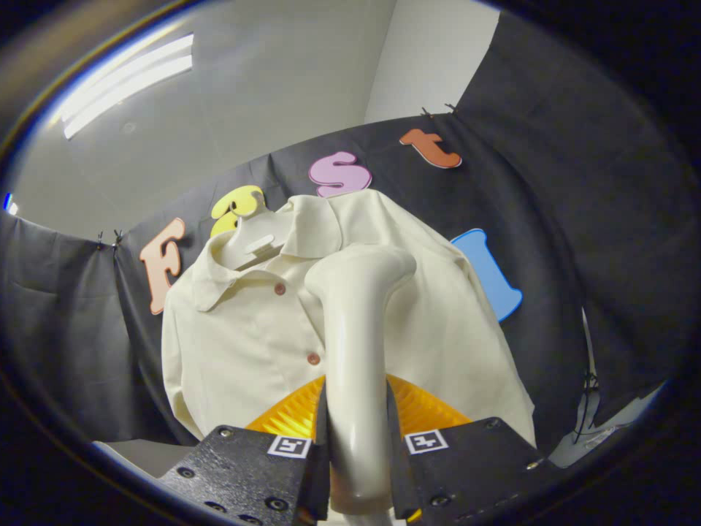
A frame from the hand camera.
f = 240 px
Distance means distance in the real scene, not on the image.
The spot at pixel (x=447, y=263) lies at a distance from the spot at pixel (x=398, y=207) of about 0.12 metres.
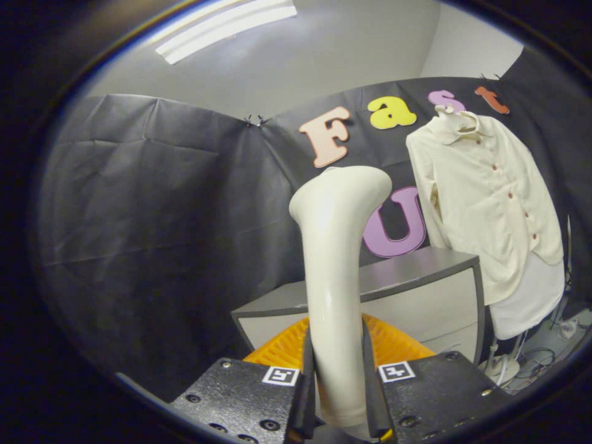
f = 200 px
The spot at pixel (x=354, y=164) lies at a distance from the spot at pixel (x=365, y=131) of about 0.21 metres.
